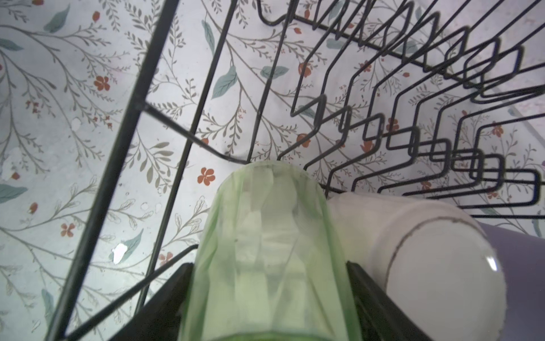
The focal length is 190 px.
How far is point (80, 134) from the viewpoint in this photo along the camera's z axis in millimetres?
175

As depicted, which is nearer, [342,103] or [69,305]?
[69,305]

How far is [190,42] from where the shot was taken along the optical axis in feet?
0.643

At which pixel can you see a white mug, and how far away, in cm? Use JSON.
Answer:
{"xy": [427, 256], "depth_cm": 9.3}

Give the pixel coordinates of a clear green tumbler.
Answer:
[271, 251]

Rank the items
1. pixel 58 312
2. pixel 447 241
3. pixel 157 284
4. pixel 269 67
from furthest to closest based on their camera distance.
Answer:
pixel 269 67 → pixel 157 284 → pixel 447 241 → pixel 58 312

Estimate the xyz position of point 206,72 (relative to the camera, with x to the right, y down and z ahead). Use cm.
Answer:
(-6.6, -9.0, 19.5)

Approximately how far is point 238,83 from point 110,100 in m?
0.123

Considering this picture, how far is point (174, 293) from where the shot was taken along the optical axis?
0.244ft

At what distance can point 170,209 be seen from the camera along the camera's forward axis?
18.0cm

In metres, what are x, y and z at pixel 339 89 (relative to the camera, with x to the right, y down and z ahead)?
(0.077, -0.080, 0.213)

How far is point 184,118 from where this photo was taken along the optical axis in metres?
0.189

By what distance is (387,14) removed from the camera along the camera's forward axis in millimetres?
229

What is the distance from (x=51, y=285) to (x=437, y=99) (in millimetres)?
428

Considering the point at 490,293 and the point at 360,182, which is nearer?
the point at 490,293

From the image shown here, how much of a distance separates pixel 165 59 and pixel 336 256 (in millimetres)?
220

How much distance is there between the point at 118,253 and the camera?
0.560ft

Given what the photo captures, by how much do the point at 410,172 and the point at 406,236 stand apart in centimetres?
15.6

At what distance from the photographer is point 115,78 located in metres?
0.183
